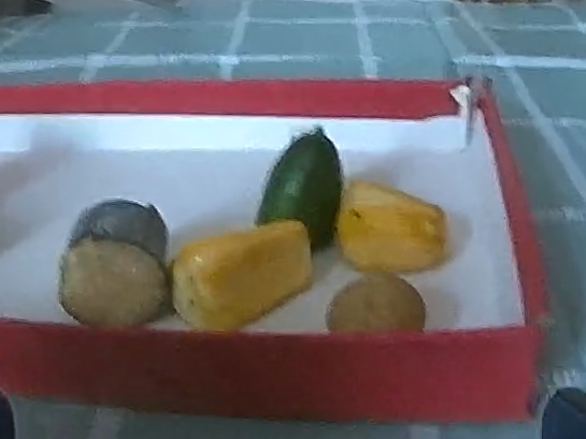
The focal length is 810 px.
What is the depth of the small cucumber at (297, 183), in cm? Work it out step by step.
Actual size ≈ 2.8 cm
Edges: (268, 175), (341, 196)
Size in the image = sqrt((341 - 268)^2 + (196 - 175)^2) = 76 px
Depth = focal length * actual size / size in the image = 810 * 2.8 / 76 = 29.8 cm
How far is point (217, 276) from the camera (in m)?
0.252
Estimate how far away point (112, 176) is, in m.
0.367
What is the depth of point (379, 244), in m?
0.280
